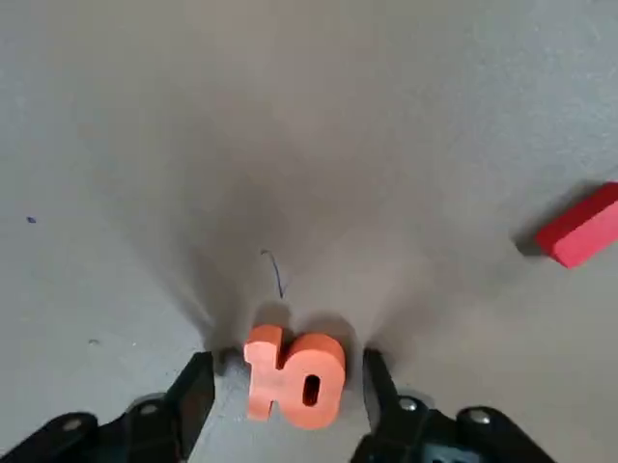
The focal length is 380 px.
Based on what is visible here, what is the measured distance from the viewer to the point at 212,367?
0.485ft

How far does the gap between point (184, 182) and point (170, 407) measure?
0.08 meters

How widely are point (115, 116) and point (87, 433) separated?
0.338 feet

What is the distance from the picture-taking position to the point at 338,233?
14.0cm

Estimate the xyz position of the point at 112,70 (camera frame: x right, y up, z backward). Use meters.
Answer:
(-0.070, 0.057, -0.131)

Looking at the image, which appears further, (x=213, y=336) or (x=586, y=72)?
(x=213, y=336)

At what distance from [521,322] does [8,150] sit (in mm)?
207

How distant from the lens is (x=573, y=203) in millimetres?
130

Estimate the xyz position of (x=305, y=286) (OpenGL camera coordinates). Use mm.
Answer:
(-2, -21, -146)

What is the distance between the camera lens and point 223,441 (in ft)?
0.55

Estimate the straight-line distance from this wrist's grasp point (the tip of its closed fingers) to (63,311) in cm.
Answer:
9.9

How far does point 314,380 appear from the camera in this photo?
15.0cm

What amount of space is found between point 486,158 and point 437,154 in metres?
0.02

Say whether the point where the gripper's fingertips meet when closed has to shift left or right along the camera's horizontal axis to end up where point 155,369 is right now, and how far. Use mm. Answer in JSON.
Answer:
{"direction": "left", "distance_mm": 59}

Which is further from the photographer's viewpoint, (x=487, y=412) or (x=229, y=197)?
(x=229, y=197)

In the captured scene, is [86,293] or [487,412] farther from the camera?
[86,293]

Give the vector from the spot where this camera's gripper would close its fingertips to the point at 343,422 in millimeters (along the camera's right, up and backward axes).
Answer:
(23, -27, -5)

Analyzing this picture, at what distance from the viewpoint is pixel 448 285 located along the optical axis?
5.57 inches

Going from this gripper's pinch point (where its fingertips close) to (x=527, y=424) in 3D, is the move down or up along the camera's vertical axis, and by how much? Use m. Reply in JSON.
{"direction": "down", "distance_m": 0.025}

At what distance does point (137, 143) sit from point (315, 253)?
7.7 cm

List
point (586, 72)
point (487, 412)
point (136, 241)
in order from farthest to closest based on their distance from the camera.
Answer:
point (136, 241)
point (586, 72)
point (487, 412)

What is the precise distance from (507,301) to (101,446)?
140 millimetres

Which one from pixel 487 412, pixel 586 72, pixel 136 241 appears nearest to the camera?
pixel 487 412

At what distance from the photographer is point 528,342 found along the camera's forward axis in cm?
14.5

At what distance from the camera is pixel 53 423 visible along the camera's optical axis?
0.10 m

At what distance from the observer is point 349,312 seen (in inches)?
5.80

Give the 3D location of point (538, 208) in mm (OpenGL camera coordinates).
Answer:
(81, 9, -132)
